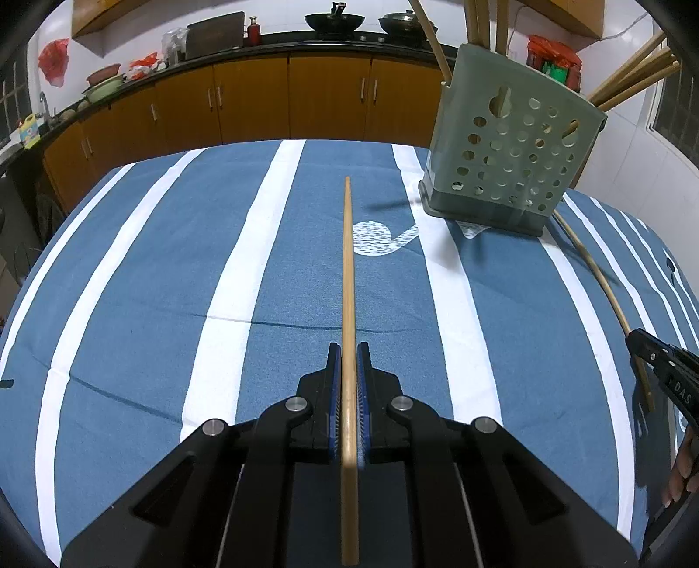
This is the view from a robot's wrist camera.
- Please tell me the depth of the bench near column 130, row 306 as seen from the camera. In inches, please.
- 5.4 inches
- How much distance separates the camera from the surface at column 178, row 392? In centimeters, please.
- 10.9 centimeters
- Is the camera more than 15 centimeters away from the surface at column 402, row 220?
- yep
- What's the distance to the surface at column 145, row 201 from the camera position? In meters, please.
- 0.209 meters
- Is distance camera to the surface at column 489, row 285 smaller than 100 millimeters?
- nope
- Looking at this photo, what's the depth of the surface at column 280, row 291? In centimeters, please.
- 15.4 centimeters
